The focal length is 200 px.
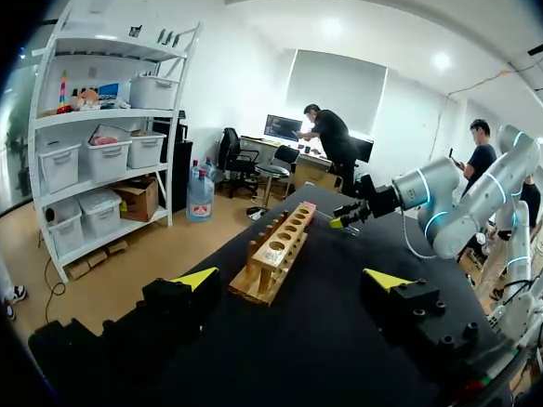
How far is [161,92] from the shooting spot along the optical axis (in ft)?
3.458

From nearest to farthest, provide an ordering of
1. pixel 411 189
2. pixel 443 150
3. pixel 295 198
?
pixel 411 189 < pixel 295 198 < pixel 443 150

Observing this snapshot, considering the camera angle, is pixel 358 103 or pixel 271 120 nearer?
pixel 358 103

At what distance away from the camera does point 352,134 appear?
255.6 cm

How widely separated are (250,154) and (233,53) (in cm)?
158.7

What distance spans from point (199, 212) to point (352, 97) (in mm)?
2548

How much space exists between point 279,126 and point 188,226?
6.601ft

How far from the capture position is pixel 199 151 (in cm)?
228.2

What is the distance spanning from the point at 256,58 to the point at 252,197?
2079 mm

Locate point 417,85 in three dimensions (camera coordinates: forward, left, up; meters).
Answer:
(1.852, -2.059, 1.734)

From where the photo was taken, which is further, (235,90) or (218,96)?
(235,90)

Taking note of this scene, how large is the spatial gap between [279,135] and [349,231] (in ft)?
8.531

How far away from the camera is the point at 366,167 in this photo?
8.532 ft

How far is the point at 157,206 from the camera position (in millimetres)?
1546

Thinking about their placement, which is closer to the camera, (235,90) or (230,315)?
(230,315)

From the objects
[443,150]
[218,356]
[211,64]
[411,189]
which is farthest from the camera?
[443,150]

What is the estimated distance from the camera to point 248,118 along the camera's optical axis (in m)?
2.832

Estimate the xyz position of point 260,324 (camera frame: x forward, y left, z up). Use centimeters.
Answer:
(22.9, 1.8, -16.4)

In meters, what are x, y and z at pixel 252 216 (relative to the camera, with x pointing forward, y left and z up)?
(2.146, 0.210, -0.148)

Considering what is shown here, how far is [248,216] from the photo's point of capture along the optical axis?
2181 mm

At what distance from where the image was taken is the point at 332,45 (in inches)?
77.12

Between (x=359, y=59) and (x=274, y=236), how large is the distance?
309.9 cm

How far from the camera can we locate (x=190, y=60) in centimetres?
110.7
